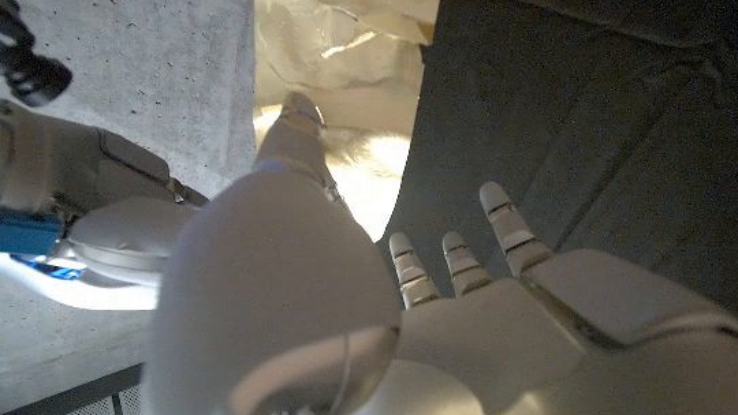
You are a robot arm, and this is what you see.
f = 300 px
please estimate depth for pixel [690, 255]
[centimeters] Approximately 37.2 centimeters.
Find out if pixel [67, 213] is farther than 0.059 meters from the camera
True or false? True.
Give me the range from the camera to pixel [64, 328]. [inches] Approximately 38.4 inches.
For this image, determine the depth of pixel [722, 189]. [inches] Approximately 13.9 inches.
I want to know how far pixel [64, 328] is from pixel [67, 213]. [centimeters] Approximately 121.5 centimeters.
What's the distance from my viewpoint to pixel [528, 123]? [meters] Approximately 0.509 meters.
